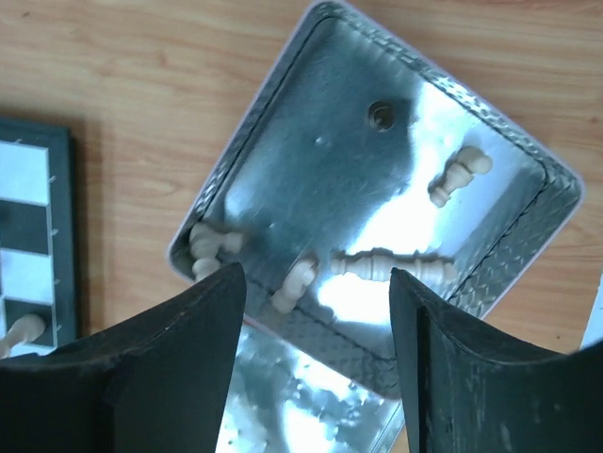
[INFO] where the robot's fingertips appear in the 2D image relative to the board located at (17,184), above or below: Below
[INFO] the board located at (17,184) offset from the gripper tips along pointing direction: 0.100 metres
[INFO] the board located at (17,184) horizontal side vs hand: Left
